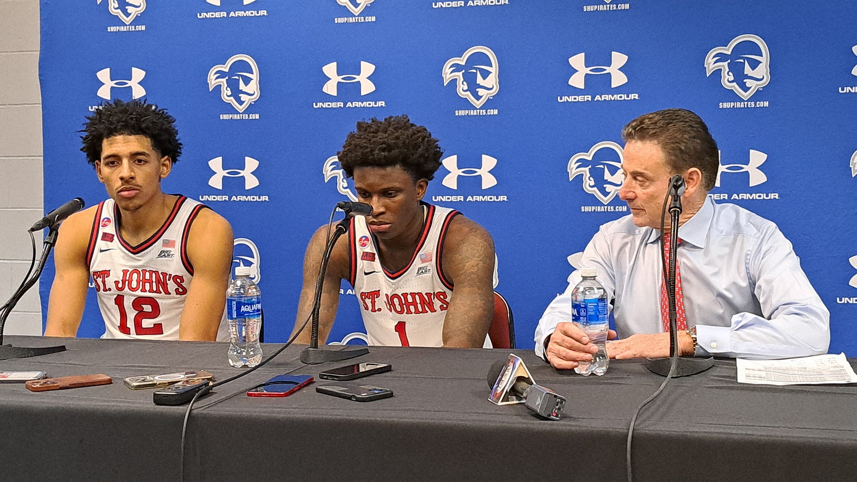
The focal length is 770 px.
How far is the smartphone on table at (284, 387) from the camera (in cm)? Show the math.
Opposite edges: (246, 394), (314, 379)
Real span across the line of sight ≈ 11.9 cm
Span in pixels = √((314 − 246)² + (394 − 379)²) = 70 px
Depth = focal length × real span / span in pixels = 770 × 11.9 / 70 = 130.9 cm
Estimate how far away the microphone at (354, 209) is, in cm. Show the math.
Opposite edges: (336, 206), (372, 210)
Real span across the line of sight ≈ 8.1 cm
Span in pixels = √((372 − 336)² + (210 − 206)²) = 36 px
Depth = focal length × real span / span in pixels = 770 × 8.1 / 36 = 173.2 cm
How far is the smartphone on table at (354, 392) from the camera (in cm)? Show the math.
Opposite edges: (317, 392), (393, 392)
Real span across the line of sight ≈ 12.5 cm
Span in pixels = 393 − 317 = 76 px
Depth = focal length × real span / span in pixels = 770 × 12.5 / 76 = 126.6 cm
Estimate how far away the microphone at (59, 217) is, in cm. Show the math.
Opposite edges: (29, 232), (83, 199)
Real span across the line of sight ≈ 14.8 cm
Span in pixels = √((83 − 29)² + (232 − 199)²) = 63 px
Depth = focal length × real span / span in pixels = 770 × 14.8 / 63 = 180.9 cm
